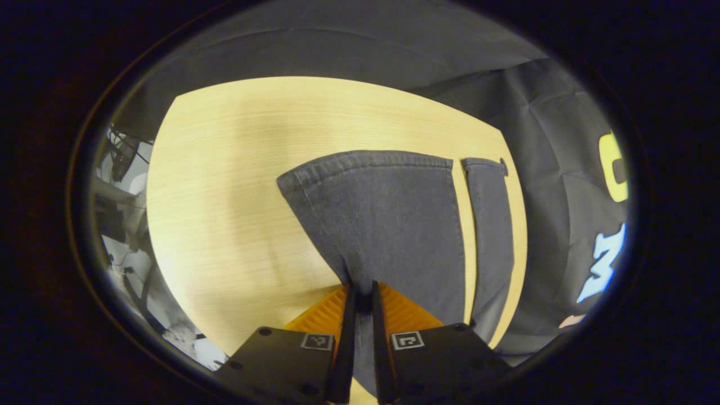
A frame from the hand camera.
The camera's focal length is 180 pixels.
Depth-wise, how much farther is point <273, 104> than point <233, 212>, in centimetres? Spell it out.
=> Three centimetres.
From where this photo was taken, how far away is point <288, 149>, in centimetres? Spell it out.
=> Fifteen centimetres.
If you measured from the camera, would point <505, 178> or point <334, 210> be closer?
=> Point <334, 210>.
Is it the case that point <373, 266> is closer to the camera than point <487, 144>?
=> Yes.
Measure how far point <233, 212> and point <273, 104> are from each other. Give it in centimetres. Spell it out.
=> Thirteen centimetres.
